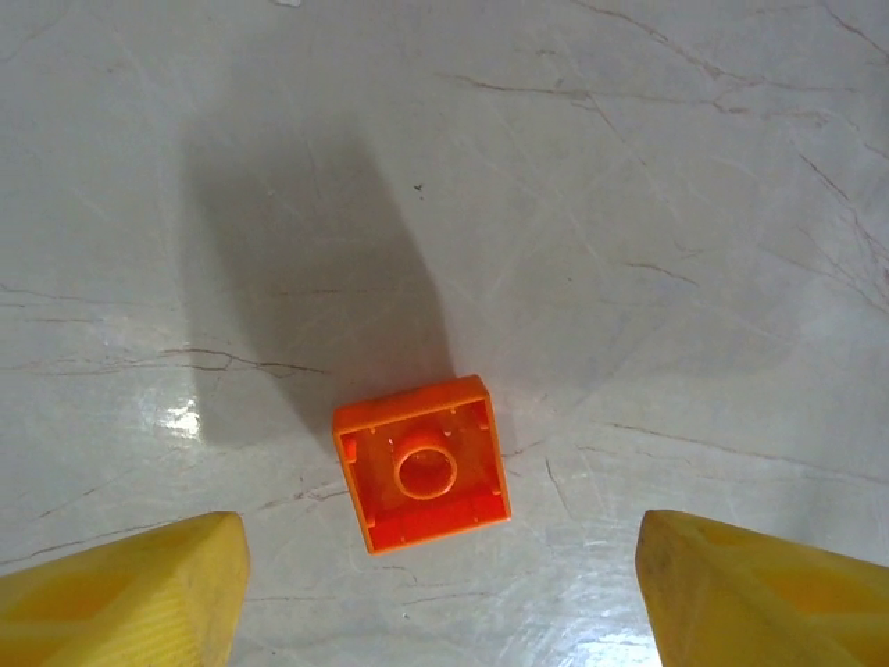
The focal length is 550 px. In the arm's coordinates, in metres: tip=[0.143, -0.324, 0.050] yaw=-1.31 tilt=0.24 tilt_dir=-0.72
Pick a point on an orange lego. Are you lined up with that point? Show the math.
Orange lego: pixel (422, 464)
Where the gripper would land: (419, 474)
Error right in the picture ≈ 0.000 m
Error up in the picture ≈ 0.001 m
Picture right, in the arm's axes = (cos(yaw), sin(yaw)) = (cos(-1.31), sin(-1.31)) = (0.258, -0.966)
Picture up, in the arm's axes = (-sin(yaw), cos(yaw)) = (0.966, 0.258)
Move = error right × picture right + error up × picture up = 0.000 × (0.258, -0.966) + 0.001 × (0.966, 0.258) = (0.001, 0.000) m
Goal = tip + move = (0.143, -0.324) + (0.001, 0.000) = (0.144, -0.324) m
Distance to move = √(0.001² + 0.000²) = 0.001 m
Lined up (within 0.02 m)? 0.001 < 0.02, so yes
